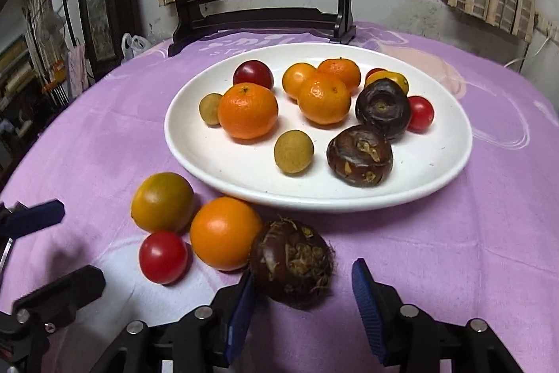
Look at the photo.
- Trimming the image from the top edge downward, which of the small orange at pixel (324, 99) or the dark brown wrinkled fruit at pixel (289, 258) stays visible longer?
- The dark brown wrinkled fruit
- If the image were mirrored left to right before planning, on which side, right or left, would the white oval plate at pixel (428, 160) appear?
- Left
